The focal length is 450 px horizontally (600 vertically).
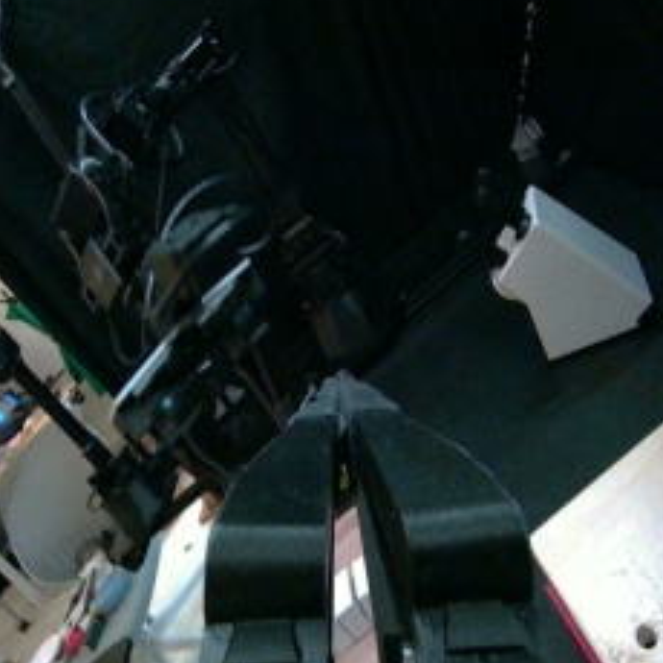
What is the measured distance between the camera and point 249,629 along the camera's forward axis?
69 millimetres

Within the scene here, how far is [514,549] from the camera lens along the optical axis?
0.234 feet

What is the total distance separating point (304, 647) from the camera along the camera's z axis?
6.8 cm

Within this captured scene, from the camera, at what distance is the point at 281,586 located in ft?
0.229

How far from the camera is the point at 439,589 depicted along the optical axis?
71 mm

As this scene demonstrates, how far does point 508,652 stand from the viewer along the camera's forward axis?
0.217 feet

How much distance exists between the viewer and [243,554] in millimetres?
71

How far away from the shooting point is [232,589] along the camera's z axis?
7.0 centimetres
